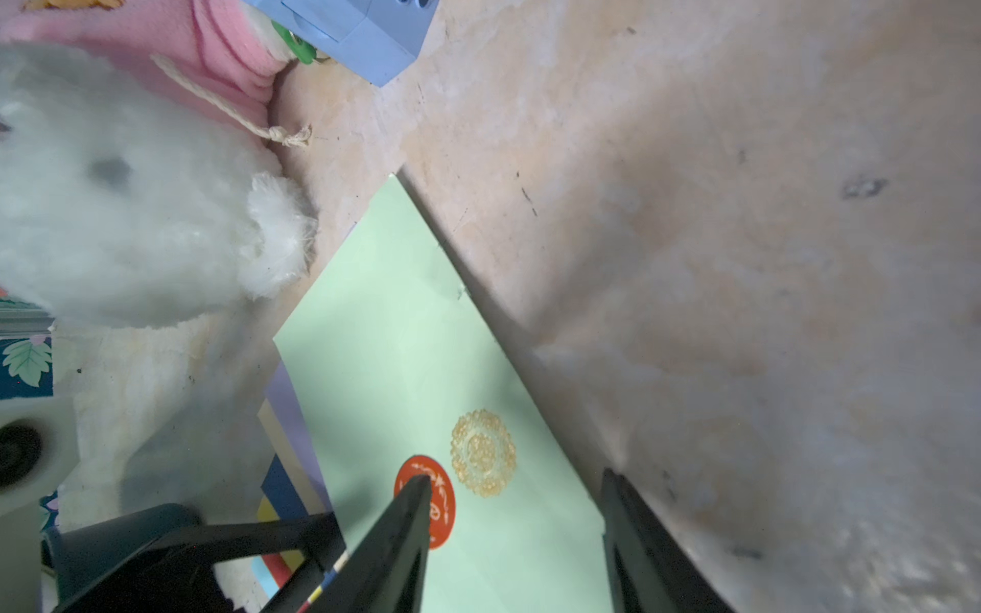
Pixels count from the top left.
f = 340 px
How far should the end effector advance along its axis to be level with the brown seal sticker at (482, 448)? 2.9 cm
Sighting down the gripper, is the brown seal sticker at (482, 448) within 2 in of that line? yes
